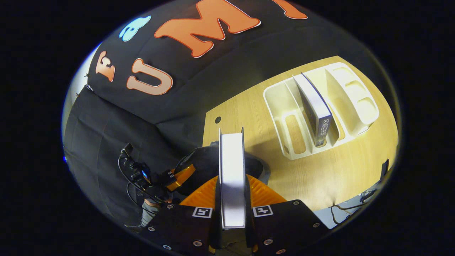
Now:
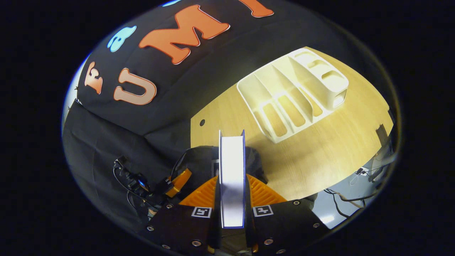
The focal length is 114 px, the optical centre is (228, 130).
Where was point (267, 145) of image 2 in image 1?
[282, 160]
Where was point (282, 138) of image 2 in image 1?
[299, 156]
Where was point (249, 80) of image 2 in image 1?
[278, 88]
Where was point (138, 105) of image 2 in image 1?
[152, 95]
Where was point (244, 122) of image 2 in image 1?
[262, 128]
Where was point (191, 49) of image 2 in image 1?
[214, 42]
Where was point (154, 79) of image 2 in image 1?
[170, 71]
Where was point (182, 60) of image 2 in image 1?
[203, 54]
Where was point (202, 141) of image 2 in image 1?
[215, 139]
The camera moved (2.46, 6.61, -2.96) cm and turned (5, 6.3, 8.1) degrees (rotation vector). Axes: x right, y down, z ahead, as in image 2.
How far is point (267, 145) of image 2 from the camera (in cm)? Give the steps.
In image 1: (282, 160)
Lens distortion: too large to triangulate
Depth by eye ≈ 42.8 cm
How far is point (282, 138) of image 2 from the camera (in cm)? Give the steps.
In image 1: (299, 156)
Lens distortion: too large to triangulate
Depth by eye ≈ 39.3 cm
